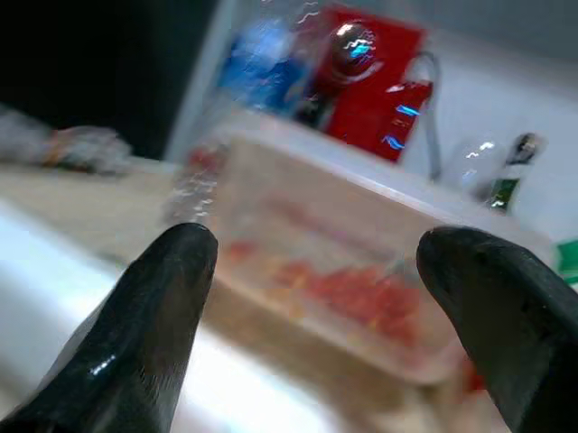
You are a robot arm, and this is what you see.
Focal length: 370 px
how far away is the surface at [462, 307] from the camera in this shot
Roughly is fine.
83 mm
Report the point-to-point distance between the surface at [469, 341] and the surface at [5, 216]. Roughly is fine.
202 mm
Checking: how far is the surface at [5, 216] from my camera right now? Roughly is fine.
175 mm
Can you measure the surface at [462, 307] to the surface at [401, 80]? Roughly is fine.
420 mm
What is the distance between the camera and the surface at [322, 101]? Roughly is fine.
507 mm
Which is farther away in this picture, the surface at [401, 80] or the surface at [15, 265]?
the surface at [401, 80]
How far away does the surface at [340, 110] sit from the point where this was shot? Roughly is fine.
468 mm
